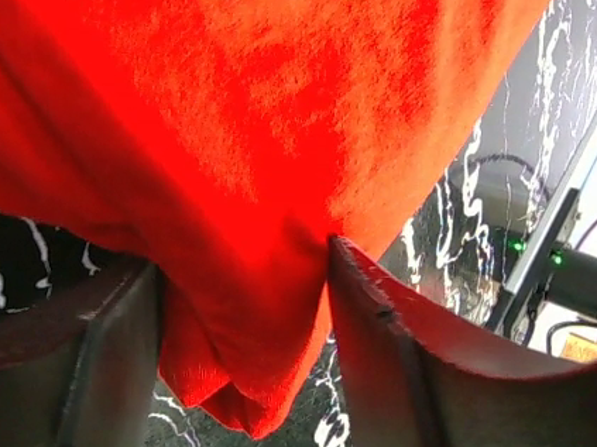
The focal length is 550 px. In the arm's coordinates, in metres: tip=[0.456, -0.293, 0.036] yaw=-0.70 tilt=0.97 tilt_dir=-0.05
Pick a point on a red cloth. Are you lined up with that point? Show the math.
Red cloth: at (208, 51)
Where the gripper would land if it went straight down: (244, 247)
Offset right in the image ≈ -0.019 m
Offset up in the image ≈ 0.053 m
Image right, in the arm's axes = (cos(yaw), sin(yaw)) = (cos(-0.70), sin(-0.70)) = (0.765, -0.644)
Image up, in the arm's axes = (-sin(yaw), cos(yaw)) = (0.644, 0.765)
Move = offset right * image right + offset up * image up = -0.019 * (0.765, -0.644) + 0.053 * (0.644, 0.765) = (0.020, 0.053) m
New position = tip + move = (0.456, -0.293) + (0.020, 0.053) = (0.476, -0.240) m
Length of the move = sqrt(0.020^2 + 0.053^2) = 0.057 m
Lined up (within 0.02 m)? 0.057 >= 0.02, so no
